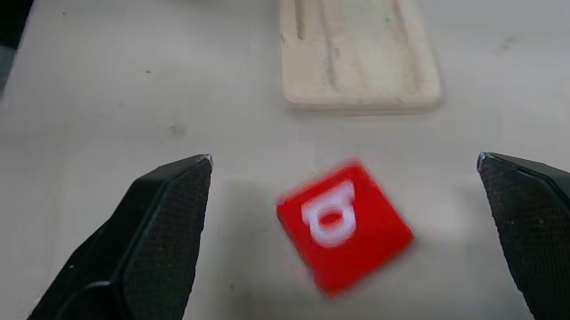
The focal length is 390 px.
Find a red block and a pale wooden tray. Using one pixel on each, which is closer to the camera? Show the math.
Red block: pixel (340, 222), depth ~ 11.7 cm
Pale wooden tray: pixel (356, 53), depth ~ 15.8 cm
Compare the depths: 11.7 < 15.8
Closer: red block
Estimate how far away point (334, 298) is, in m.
0.107
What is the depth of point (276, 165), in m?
0.128
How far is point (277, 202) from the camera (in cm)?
12.1
